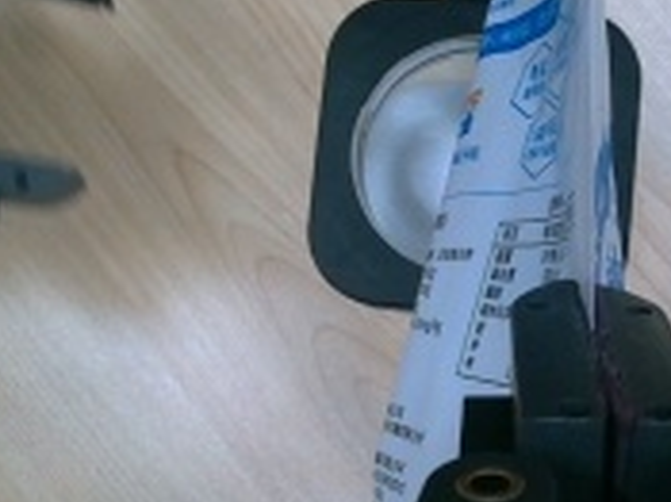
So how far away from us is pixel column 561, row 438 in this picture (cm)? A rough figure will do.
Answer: 8 centimeters
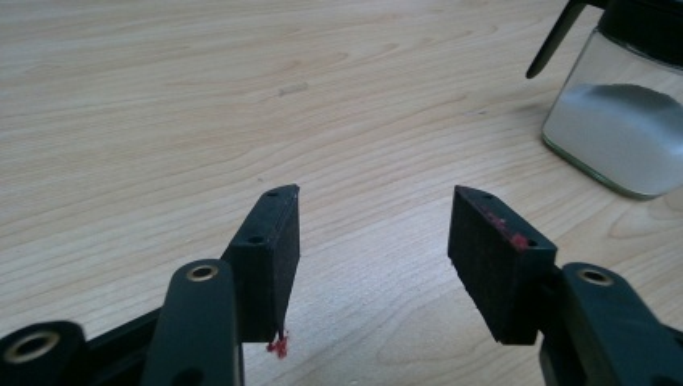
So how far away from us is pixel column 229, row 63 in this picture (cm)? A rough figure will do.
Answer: 27 centimeters
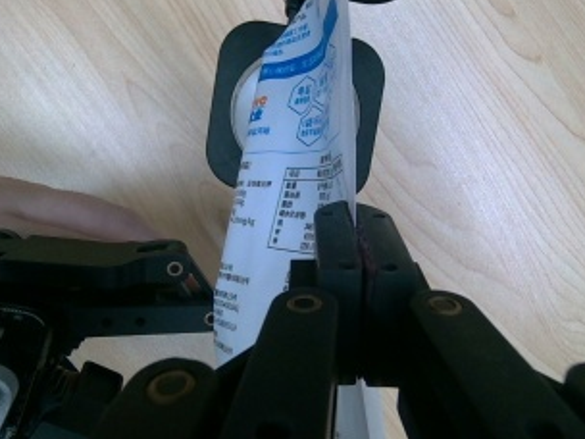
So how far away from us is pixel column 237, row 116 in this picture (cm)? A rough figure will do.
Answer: 18 centimeters
